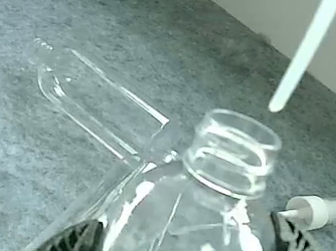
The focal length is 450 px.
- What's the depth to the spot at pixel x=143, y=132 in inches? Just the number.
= 13
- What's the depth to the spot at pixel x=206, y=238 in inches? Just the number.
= 4
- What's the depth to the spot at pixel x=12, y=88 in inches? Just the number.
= 12
